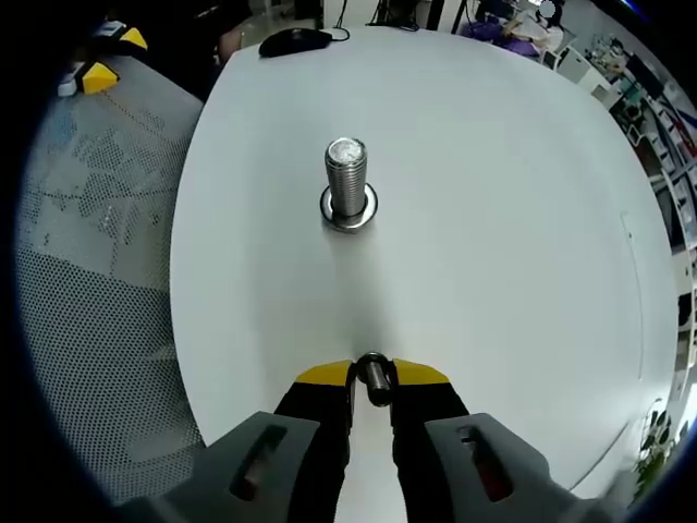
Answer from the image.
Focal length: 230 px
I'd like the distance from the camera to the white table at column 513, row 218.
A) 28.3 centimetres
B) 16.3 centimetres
B) 16.3 centimetres

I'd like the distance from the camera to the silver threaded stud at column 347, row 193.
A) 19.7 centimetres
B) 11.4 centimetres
B) 11.4 centimetres

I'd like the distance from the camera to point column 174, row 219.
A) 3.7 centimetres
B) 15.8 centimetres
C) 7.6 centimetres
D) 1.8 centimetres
B) 15.8 centimetres

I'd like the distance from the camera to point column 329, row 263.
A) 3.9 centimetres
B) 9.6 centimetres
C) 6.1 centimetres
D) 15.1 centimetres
D) 15.1 centimetres

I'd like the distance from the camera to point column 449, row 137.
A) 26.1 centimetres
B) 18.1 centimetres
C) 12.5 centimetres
B) 18.1 centimetres

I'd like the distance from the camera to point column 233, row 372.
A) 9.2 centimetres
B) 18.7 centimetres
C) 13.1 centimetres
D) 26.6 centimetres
C) 13.1 centimetres

